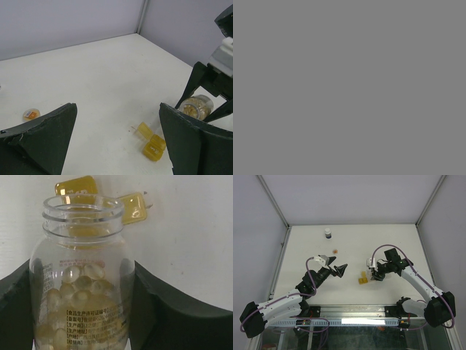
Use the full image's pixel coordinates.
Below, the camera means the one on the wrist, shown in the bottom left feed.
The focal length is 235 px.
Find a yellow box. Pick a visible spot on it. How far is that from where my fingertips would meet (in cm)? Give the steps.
Where the fingertips would meet: pixel (82, 261), depth ≈ 14.9 cm
Yellow box: pixel (74, 188), depth ≈ 23.5 cm
Forward = object depth - fingertip depth = 23.5 - 14.9 = 8.6 cm
Right of the fingertips ≈ -0.8 cm
Down from the fingertips ≈ -6.2 cm
Straight-line distance = √(forward² + right² + down²) = √(8.6² + (-0.8)² + (-6.2)²) = 10.6 cm
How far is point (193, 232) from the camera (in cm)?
26.7
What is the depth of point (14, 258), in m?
0.256
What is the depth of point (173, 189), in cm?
26.5
